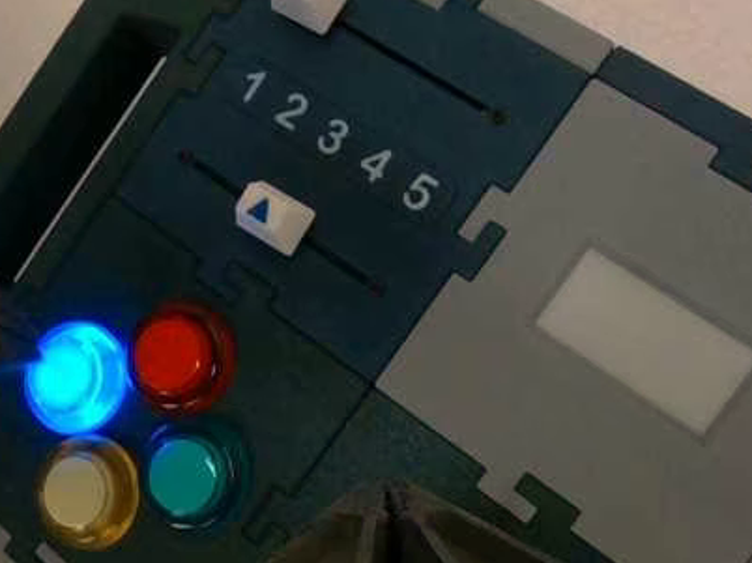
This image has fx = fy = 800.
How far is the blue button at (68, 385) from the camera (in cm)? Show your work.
Real size ≈ 3.3 cm
Endpoints: (36, 419), (116, 338)
Size in the image = √((116 - 36)² + (419 - 338)²) = 114 px
Depth = focal length · real size / size in the image = 800 · 3.3 / 114 = 23.2 cm
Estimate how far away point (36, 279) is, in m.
0.240
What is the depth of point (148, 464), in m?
0.218
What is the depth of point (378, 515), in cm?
12.1
